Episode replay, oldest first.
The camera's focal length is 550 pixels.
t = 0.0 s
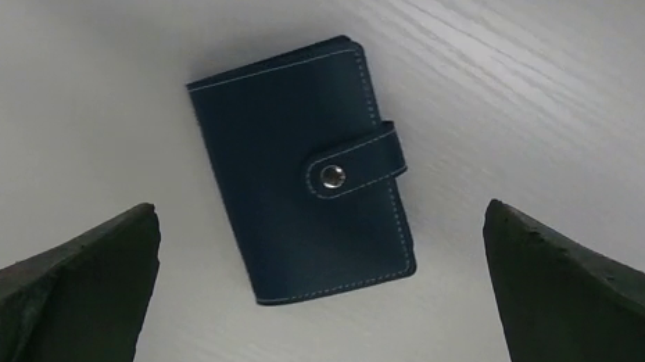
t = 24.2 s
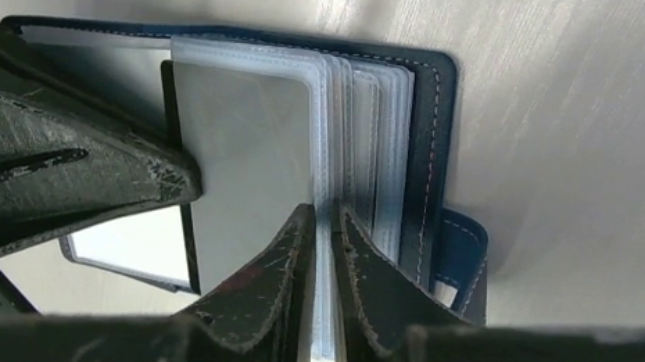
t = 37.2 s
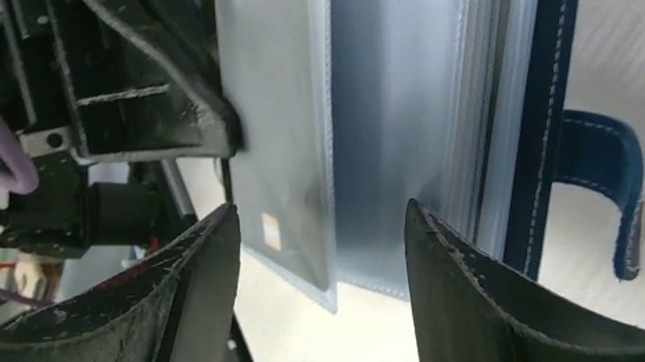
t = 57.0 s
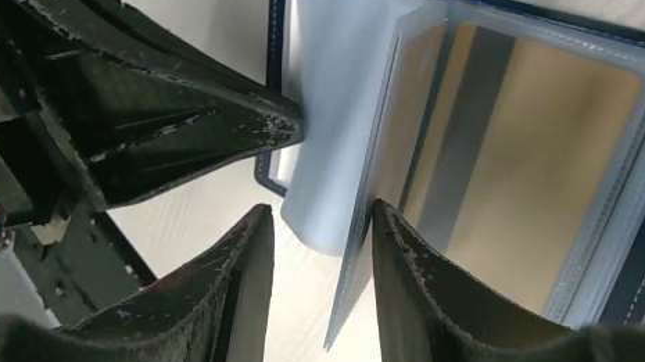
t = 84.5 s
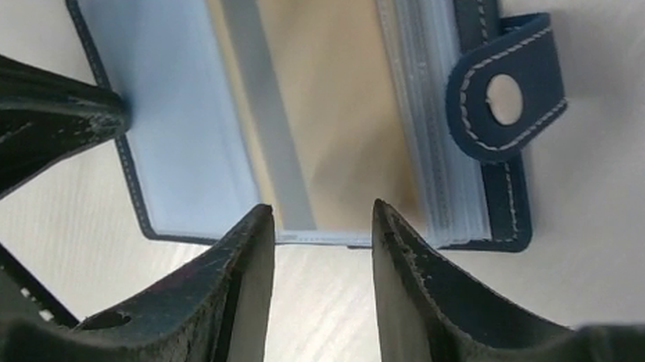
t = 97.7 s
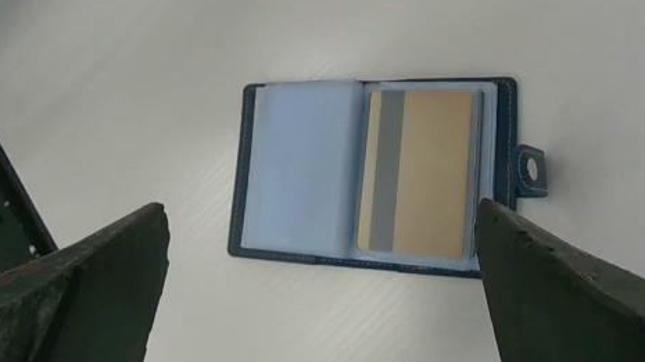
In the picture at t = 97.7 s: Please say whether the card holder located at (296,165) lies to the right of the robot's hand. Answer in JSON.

{"result": false}

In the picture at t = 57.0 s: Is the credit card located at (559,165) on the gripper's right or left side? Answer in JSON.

{"result": "right"}

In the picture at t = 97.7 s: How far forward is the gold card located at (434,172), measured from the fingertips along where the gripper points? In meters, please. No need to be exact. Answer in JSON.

{"result_m": 0.09}

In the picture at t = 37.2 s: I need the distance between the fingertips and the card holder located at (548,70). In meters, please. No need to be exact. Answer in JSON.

{"result_m": 0.07}

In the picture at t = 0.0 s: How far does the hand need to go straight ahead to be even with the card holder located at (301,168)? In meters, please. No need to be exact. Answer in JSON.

{"result_m": 0.06}

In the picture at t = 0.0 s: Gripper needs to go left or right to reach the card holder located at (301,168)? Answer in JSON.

{"result": "left"}

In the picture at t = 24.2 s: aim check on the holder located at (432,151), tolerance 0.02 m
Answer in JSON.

{"result": false}

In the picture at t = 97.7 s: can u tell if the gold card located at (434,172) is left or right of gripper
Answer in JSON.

{"result": "right"}

